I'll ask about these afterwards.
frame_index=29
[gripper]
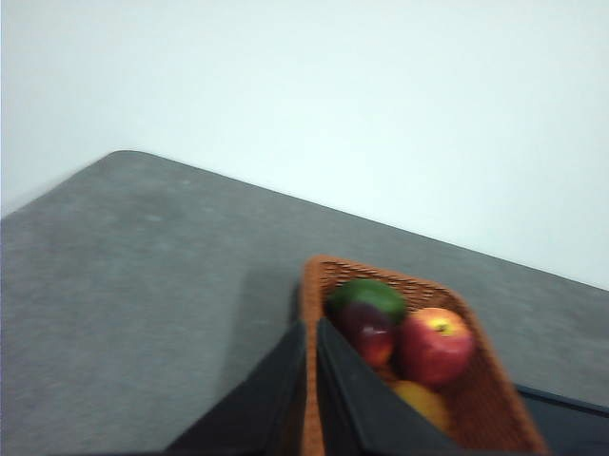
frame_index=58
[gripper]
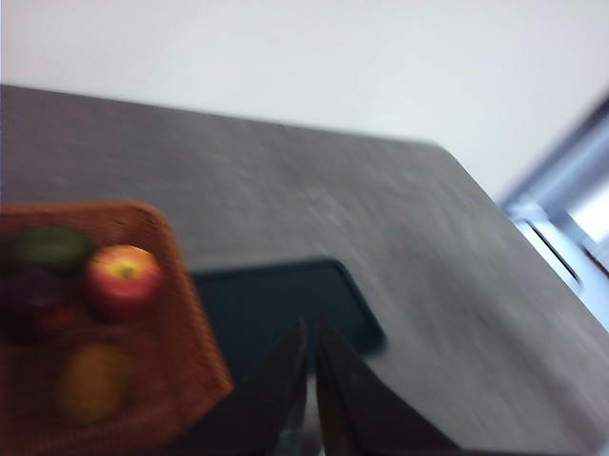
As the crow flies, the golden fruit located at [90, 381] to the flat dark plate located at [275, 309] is 24.6 cm.
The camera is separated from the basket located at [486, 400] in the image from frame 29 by 39.1 cm.
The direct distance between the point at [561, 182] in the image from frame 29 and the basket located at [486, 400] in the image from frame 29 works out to 54.0 cm.
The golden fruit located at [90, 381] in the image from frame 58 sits 35.4 cm from the camera.
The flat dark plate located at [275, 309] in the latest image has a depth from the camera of 56.0 cm.
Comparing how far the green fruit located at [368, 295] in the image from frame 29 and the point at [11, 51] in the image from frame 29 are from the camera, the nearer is the green fruit located at [368, 295] in the image from frame 29.
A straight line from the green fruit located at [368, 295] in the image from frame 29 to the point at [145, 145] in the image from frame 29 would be 49.7 cm long.
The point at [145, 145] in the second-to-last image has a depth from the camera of 73.8 cm.
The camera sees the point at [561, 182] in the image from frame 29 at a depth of 77.9 cm.
